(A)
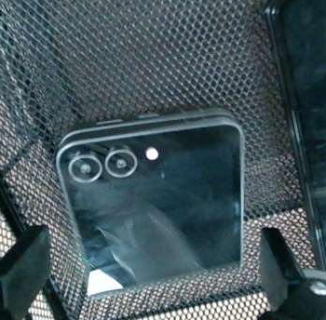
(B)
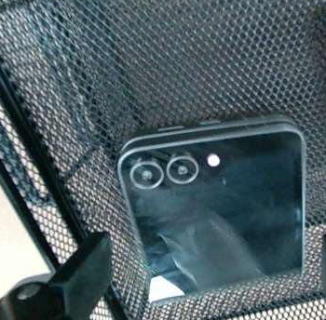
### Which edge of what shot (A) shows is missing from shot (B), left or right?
right

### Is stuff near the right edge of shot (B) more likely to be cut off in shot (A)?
no

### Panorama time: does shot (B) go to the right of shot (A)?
no

